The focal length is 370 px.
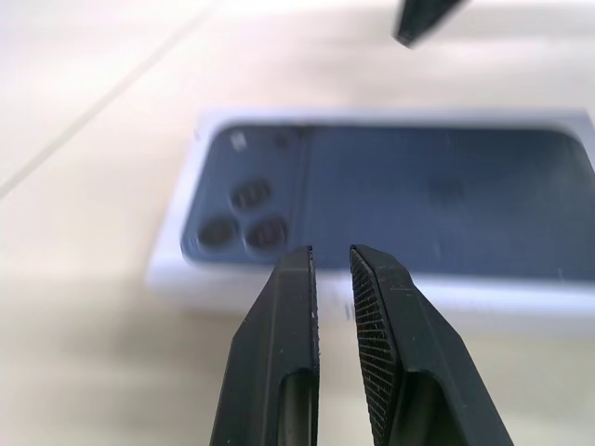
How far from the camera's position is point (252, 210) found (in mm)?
130

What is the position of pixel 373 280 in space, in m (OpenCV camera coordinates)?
(0.015, 0.011, 0.074)

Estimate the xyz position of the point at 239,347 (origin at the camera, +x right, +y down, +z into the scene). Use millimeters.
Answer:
(-10, 21, 62)

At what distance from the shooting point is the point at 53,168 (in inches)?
8.02

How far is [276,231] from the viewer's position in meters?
0.124

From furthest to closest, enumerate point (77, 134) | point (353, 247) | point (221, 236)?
point (77, 134) → point (221, 236) → point (353, 247)

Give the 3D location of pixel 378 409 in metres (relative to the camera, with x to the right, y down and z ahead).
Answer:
(0.015, 0.034, 0.067)

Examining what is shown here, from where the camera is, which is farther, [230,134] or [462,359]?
[230,134]

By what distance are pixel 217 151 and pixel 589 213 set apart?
0.433 feet

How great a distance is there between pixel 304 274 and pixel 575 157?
11.5 cm

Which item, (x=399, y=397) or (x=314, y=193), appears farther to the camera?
(x=314, y=193)

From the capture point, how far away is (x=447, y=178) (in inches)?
5.03

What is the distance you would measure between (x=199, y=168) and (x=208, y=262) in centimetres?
4.3

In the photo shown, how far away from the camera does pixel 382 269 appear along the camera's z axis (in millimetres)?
77

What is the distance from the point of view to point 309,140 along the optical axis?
14.6 cm

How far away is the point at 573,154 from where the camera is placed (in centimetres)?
12.8

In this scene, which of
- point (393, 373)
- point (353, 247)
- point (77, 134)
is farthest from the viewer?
point (77, 134)

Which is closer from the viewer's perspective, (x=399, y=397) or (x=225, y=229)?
(x=399, y=397)

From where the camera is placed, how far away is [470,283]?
106 millimetres

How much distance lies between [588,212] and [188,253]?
130 mm

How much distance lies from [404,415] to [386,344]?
0.012m

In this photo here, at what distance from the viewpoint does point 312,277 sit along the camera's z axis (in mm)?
76

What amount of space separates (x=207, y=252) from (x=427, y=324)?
0.261 ft
